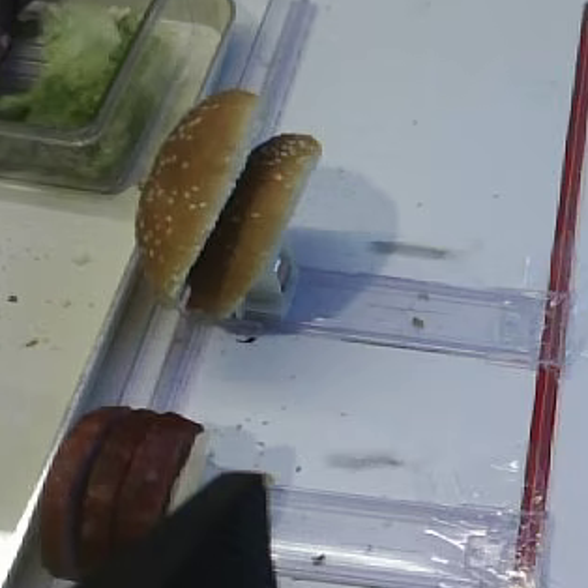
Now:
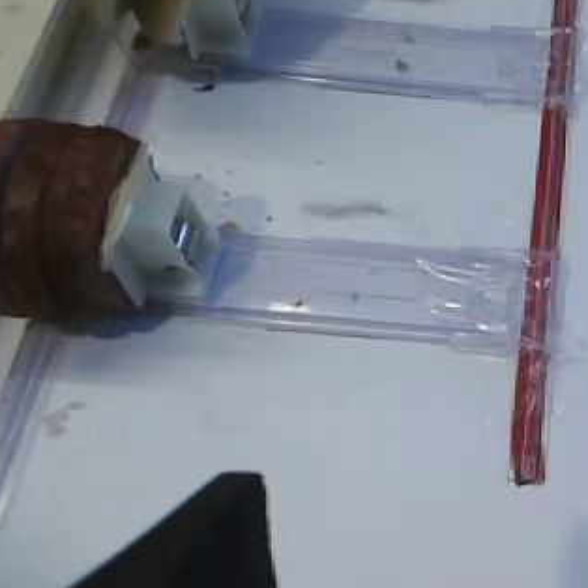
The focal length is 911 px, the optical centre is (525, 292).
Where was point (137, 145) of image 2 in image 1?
[195, 430]
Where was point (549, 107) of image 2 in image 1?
[543, 368]
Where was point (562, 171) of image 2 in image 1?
[552, 428]
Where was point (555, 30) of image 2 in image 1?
[550, 295]
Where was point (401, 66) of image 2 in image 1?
[417, 323]
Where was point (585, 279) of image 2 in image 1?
[568, 536]
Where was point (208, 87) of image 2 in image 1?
[250, 339]
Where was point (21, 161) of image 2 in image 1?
[100, 460]
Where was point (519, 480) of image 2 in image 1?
out of view
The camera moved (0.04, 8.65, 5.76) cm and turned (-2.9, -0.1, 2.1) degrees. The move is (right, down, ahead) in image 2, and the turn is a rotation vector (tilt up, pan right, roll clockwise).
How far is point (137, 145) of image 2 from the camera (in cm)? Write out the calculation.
Same point in image 1: (195, 430)
Lens distortion: small
With the camera's turn undone = (195, 430) rotated by (2.9, 0.1, -2.1) degrees = (203, 395)
Disparity in y = 395 - 145 = 250 px
Pixels from centre = 395 - 292 = 103 px
Depth = (focal length · move down - pixels from centre · move ahead) / disparity = (911 · 8.65 - 103 · 5.76) / 250 = (7880.15 - 593.28) / 250 = 7286.87 / 250 = 29.1 cm
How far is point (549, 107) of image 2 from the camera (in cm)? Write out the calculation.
Same point in image 1: (543, 368)
Lens distortion: small
With the camera's turn undone = (543, 368) rotated by (2.9, 0.1, -2.1) degrees = (546, 321)
Disparity in y = 321 - 107 = 214 px
Pixels from centre = 321 - 292 = 29 px
Depth = (focal length · move down - pixels from centre · move ahead) / disparity = (911 · 8.65 - 29 · 5.76) / 214 = (7880.15 - 167.04) / 214 = 7713.11 / 214 = 36.0 cm
